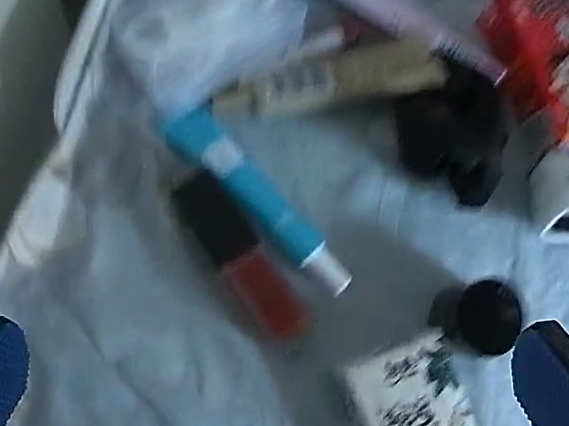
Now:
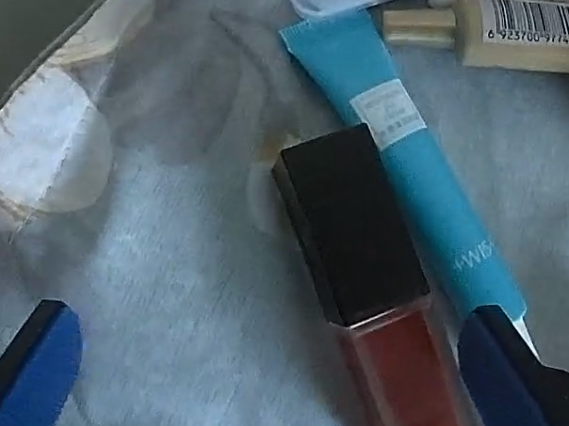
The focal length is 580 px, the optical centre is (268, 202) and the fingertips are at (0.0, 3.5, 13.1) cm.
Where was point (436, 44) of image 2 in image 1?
[243, 113]
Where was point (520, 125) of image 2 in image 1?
[307, 142]
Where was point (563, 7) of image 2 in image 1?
[317, 69]
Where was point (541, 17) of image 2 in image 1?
[302, 80]
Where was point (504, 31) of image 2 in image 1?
[279, 96]
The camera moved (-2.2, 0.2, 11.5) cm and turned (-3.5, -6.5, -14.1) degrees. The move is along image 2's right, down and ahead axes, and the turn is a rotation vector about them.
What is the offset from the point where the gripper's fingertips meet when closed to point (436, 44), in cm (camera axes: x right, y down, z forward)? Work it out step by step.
Same point in image 1: (243, 113)
Lens distortion: too large to triangulate
Estimated depth ≈ 15.5 cm
Right of the camera ≈ 4.7 cm
Down from the camera ≈ -4.5 cm
Offset = (right, down, depth) − fingertips = (4.7, -4.5, 15.5) − (0.0, 3.5, 13.1) = (4.7, -8.0, 2.4) cm
Between the fingers? no
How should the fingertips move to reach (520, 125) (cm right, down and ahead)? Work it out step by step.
Same point in image 1: (307, 142)
Lens distortion: too large to triangulate
Estimated depth ≈ 15.5 cm
Right of the camera ≈ 7.2 cm
Down from the camera ≈ -2.2 cm
Offset = (right, down, depth) − fingertips = (7.2, -2.2, 15.5) − (0.0, 3.5, 13.1) = (7.2, -5.7, 2.4) cm
Between the fingers? no
